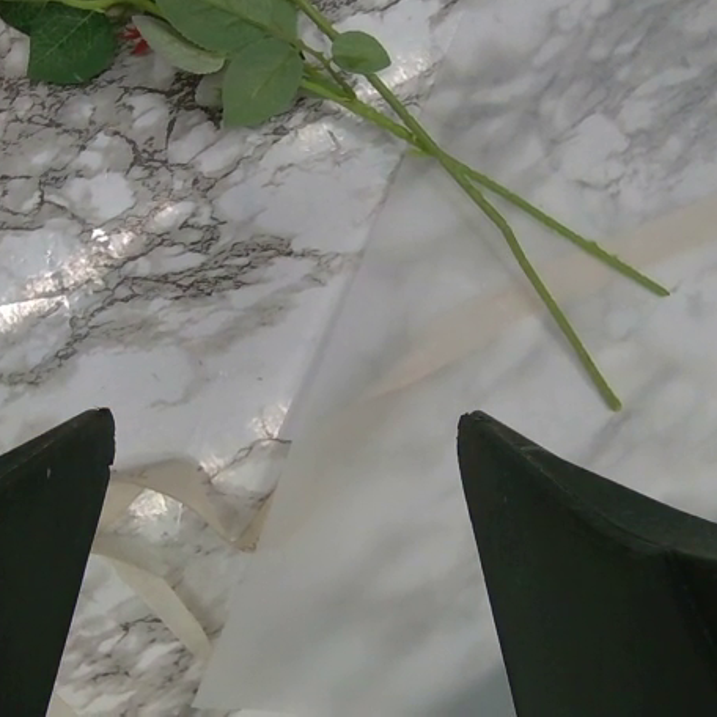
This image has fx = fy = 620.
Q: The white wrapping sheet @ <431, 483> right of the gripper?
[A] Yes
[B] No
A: [A]
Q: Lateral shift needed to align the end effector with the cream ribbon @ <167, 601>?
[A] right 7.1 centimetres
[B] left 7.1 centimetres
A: [B]
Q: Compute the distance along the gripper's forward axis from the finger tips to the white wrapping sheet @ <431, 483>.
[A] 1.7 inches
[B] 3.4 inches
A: [B]
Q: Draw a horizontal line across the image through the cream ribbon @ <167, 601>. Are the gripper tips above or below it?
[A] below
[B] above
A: [B]
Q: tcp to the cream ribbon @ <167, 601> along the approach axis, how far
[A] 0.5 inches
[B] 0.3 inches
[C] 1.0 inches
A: [C]
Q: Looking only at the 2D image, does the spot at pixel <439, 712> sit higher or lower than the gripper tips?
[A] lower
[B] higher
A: [A]
